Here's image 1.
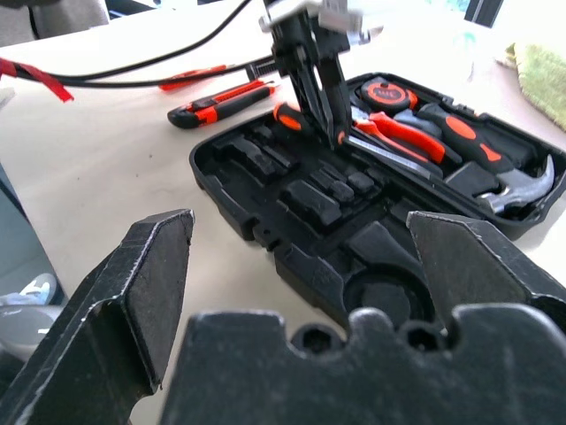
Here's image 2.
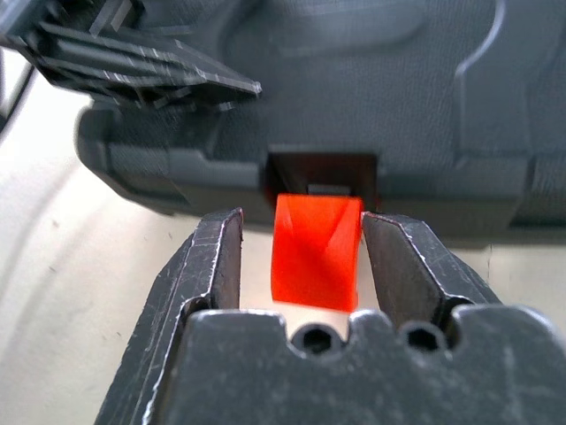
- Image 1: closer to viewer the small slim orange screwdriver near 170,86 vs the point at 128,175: The point at 128,175
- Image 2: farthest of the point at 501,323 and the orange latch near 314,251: The orange latch near 314,251
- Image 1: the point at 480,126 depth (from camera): 350 mm
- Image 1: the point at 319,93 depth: 296 mm
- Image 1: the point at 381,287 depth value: 228 mm
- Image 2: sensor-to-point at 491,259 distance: 136 mm
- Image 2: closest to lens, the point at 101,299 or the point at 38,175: The point at 101,299
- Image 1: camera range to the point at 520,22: 500 mm
